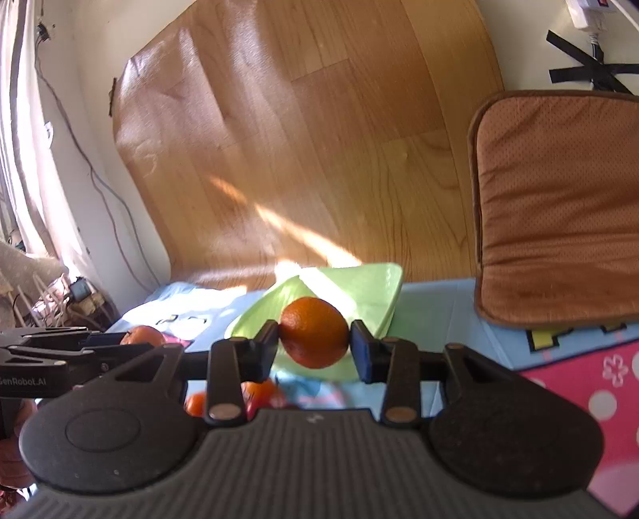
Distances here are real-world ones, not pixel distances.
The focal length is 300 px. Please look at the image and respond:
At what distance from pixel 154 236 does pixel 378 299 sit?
56.1 centimetres

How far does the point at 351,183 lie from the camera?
0.379 meters

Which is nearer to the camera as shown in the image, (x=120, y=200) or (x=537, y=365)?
(x=537, y=365)

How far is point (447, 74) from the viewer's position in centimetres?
25.4

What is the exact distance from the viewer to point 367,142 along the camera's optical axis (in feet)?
1.111

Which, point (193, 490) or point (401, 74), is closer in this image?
point (193, 490)

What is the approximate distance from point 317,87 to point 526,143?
0.824 ft

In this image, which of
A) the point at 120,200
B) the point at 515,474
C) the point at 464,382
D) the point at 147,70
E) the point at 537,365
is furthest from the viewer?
the point at 120,200

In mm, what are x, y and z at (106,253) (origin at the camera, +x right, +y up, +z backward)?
(-535, 14, -624)

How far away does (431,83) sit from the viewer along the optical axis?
0.875 feet

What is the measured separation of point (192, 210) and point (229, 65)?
287mm

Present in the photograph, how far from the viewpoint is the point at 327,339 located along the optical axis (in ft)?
0.392

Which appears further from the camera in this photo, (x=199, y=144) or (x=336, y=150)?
(x=199, y=144)

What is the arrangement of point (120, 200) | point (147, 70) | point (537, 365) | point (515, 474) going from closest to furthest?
1. point (515, 474)
2. point (537, 365)
3. point (147, 70)
4. point (120, 200)

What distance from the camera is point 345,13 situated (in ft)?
0.842

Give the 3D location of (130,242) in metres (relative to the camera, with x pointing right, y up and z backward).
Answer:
(-0.488, 0.043, -0.675)

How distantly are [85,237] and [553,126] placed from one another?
2.957 feet

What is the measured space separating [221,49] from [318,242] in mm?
335

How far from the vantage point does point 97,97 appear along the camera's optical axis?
50.1 centimetres

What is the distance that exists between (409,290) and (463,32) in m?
0.317

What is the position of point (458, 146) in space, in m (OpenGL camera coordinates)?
(0.166, 0.131, -0.300)

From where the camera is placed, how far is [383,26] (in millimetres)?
250

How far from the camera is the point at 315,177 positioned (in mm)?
393
